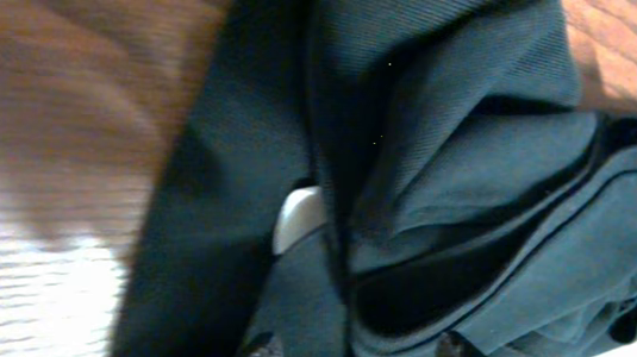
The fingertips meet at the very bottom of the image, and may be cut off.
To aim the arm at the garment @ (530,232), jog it 65 millimetres right and 2 millimetres up.
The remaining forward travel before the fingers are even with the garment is 58 millimetres.
